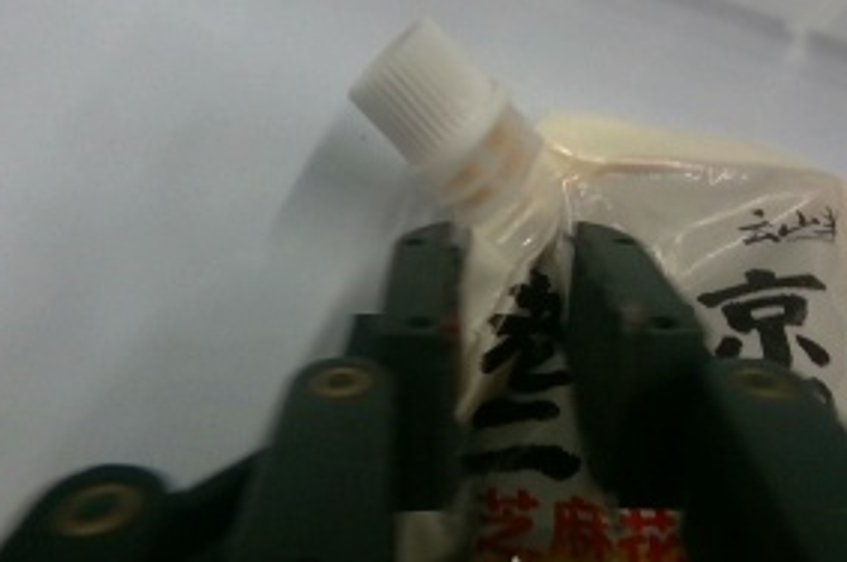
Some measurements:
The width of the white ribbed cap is 17mm.
